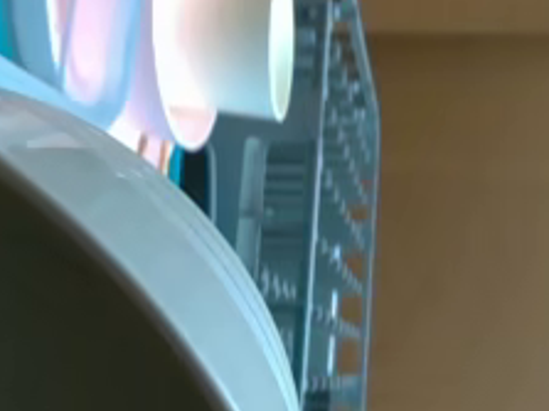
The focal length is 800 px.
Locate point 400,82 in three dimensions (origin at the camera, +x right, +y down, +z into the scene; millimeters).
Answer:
(193, -187, 1222)

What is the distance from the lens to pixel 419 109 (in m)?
1.21

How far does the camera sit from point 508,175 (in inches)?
46.30

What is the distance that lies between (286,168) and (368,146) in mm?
451

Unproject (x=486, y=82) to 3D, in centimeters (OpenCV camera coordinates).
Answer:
(32.0, -18.5, 120.2)

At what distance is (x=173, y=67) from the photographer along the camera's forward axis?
0.40 metres

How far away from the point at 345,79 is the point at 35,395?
69.7cm

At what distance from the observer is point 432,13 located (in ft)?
3.42

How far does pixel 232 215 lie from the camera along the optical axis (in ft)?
1.69

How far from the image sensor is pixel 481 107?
3.929ft

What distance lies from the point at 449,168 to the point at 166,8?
0.86 metres

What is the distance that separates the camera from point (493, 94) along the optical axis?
1197 millimetres

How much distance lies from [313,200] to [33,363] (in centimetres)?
39.2

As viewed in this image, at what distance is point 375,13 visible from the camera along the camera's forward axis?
1.05 metres

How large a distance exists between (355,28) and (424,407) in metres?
0.62

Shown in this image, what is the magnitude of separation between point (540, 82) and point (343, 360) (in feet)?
1.75

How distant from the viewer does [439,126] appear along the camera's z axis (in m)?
1.20

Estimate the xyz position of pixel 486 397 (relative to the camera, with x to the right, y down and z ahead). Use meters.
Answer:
(0.305, 0.276, 1.130)
